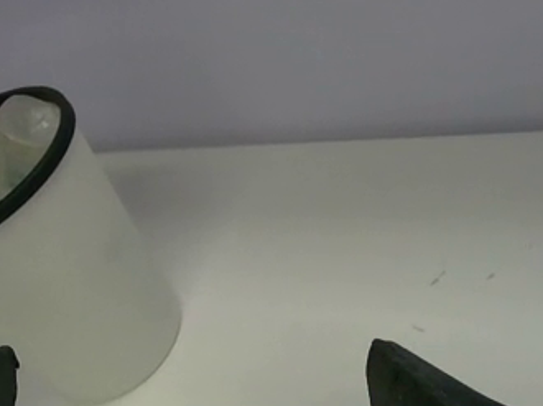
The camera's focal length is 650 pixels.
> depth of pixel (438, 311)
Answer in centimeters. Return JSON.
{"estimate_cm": 55.0}
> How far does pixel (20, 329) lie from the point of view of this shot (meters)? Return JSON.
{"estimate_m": 0.506}
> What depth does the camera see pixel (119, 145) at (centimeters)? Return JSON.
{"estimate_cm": 92.2}
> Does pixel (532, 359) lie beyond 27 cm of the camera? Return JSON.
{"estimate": true}
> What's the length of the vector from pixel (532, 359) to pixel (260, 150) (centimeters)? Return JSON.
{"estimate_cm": 41.1}
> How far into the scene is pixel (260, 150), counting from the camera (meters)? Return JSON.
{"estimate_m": 0.798}
